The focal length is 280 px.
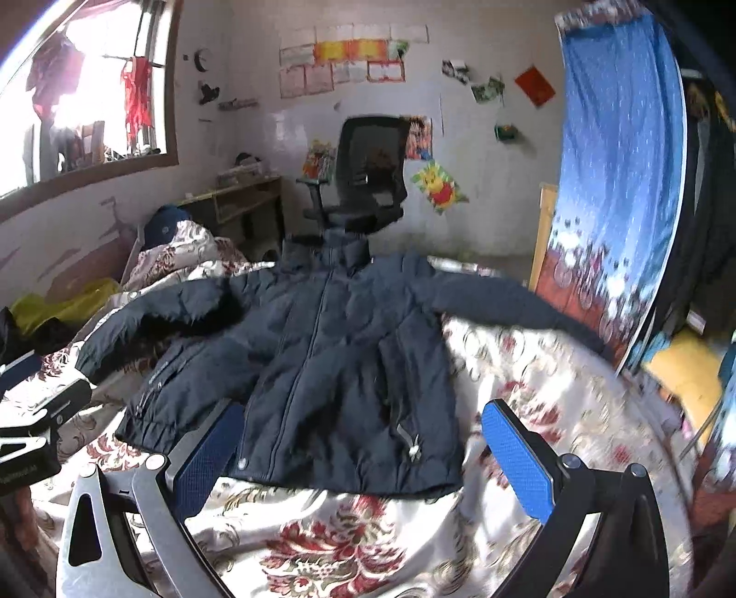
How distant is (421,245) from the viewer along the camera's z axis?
86.87 inches

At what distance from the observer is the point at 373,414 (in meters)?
0.362

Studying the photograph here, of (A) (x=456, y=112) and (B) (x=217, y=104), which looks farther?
(A) (x=456, y=112)

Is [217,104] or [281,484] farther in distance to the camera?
[217,104]

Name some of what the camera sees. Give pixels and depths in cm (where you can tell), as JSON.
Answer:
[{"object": "blue curtain", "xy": [616, 152]}, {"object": "yellow bear poster", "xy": [437, 184], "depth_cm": 195.1}]

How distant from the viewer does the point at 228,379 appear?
366mm

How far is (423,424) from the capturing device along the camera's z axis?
357 millimetres

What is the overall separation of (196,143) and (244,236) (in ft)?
3.028

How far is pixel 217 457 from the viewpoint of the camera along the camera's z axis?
8.1 centimetres

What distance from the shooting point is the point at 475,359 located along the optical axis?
47.6 cm

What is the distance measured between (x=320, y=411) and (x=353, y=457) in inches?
2.86

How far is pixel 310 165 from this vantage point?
190.1 cm

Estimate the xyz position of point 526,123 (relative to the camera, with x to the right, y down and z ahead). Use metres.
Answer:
(1.315, -1.596, 1.588)

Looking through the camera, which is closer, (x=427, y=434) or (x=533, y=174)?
(x=427, y=434)

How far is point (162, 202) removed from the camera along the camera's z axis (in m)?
1.078

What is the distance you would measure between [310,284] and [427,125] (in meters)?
1.824

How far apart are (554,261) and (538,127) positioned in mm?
1567

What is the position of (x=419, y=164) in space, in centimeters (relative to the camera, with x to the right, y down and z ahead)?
(42.5, -117.7, 188.1)
